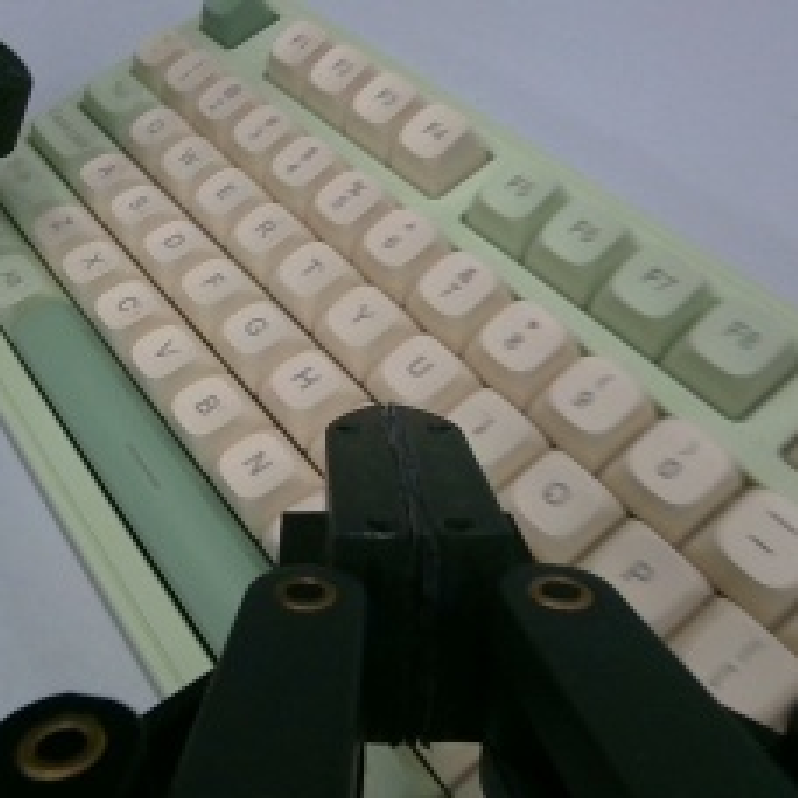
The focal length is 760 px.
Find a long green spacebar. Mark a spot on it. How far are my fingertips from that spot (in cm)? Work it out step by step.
Where the fingertips would meet: at (380, 464), depth ≈ 11.2 cm
Long green spacebar: at (204, 554), depth ≈ 14.2 cm
Ahead = object depth - fingertip depth = 14.2 - 11.2 = 3.0 cm
Right of the fingertips ≈ -3.0 cm
Down from the fingertips ≈ 1.9 cm
Straight-line distance = √(ahead² + right² + down²) = √(3.0² + (-3.0)² + 1.9²) = 4.6 cm
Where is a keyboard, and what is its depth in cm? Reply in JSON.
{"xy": [267, 246], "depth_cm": 18.0}
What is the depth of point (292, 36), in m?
0.21
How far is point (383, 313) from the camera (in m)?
0.17
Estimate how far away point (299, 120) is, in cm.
20.2
